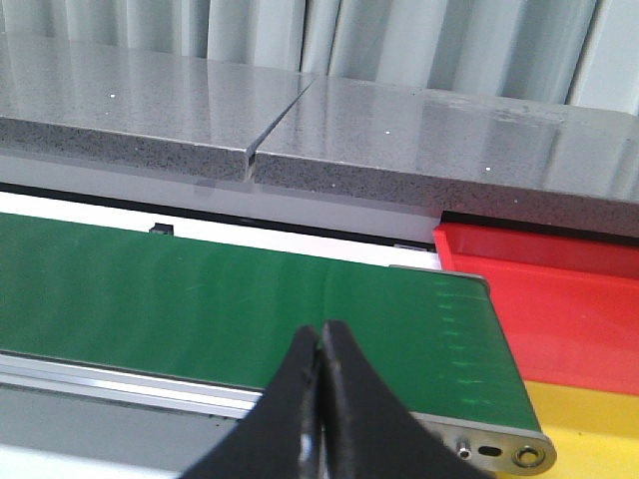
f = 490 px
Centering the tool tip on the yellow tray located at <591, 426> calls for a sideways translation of 0.187 meters right.
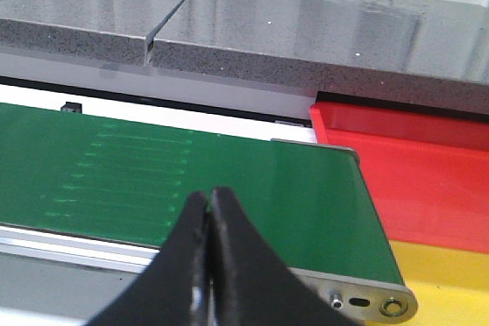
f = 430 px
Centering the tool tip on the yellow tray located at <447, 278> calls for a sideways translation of 0.187 meters right.
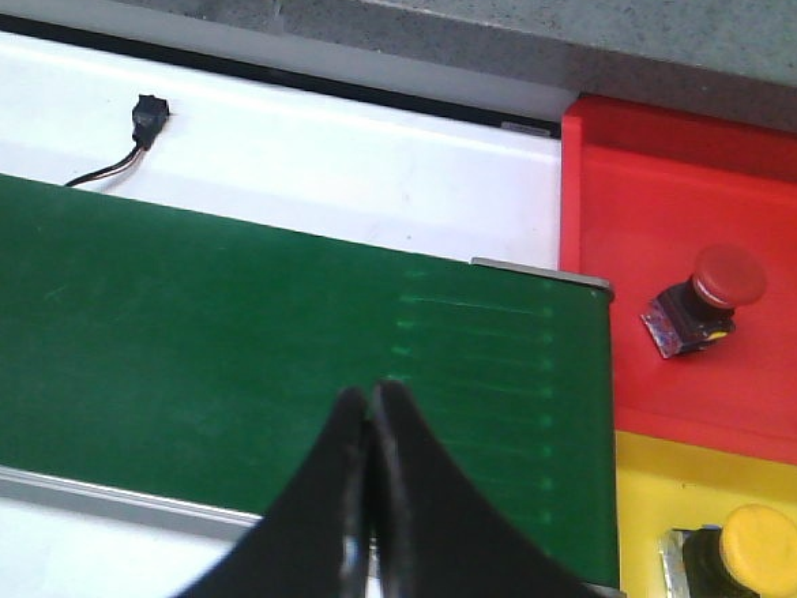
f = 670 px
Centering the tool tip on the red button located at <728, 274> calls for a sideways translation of 0.192 meters right.
